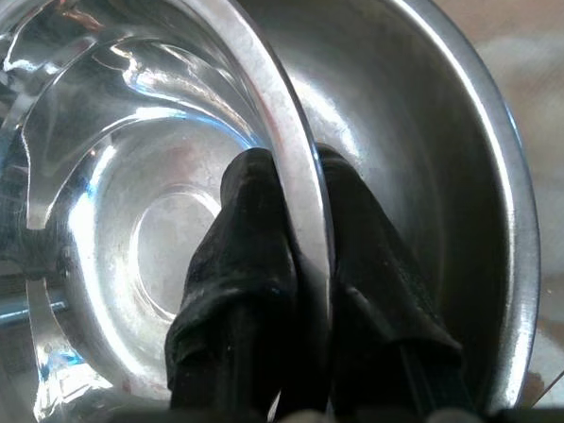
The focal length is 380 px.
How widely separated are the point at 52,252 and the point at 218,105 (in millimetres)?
86

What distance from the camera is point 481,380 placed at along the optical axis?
7.4 cm

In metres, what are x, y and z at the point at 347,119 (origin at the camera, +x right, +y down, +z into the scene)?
(0.019, -0.027, 0.109)

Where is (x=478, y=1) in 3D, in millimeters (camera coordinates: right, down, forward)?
(55, -59, 105)

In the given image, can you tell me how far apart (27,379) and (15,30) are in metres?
0.112

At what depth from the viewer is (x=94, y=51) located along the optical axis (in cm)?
10.8

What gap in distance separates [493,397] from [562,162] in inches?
2.38

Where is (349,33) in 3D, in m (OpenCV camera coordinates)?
(0.017, -0.045, 0.095)

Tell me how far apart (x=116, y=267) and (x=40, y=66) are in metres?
0.070

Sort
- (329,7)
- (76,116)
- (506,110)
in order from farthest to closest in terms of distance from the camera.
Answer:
(76,116) > (329,7) > (506,110)

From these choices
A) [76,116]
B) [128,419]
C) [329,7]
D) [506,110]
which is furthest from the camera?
[76,116]

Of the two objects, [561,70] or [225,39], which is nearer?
[225,39]

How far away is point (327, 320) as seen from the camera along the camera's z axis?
0.058 meters

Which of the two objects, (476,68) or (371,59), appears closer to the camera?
(476,68)

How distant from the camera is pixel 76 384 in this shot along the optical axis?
5.10 inches

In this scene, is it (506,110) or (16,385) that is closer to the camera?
(506,110)

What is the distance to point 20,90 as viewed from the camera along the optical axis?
0.382ft

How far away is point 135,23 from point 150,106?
0.104 ft

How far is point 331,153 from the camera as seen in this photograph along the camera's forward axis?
7.7cm

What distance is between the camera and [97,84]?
11.8 cm

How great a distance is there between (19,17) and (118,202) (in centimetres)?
6.2

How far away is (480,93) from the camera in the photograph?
0.237ft

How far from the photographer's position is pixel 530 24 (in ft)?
0.333
